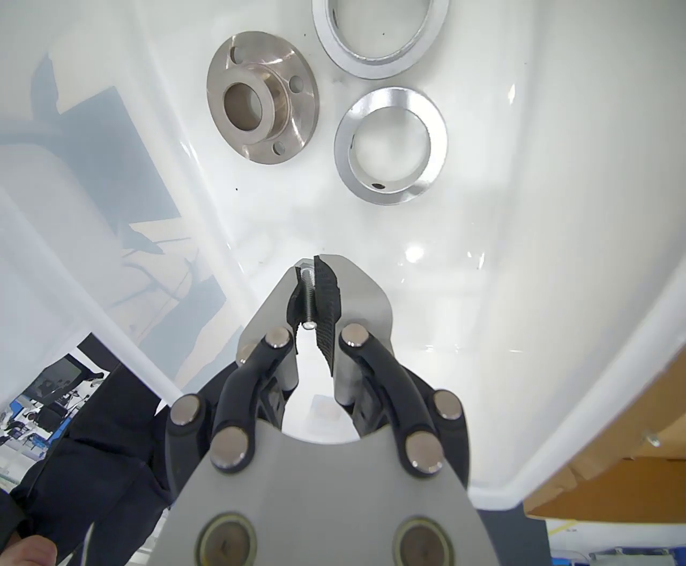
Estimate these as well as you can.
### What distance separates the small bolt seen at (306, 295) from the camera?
It's 12.5 centimeters away.

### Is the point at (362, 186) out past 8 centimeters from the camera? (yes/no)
yes

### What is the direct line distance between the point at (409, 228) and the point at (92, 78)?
Somewhere around 18.2 centimeters.

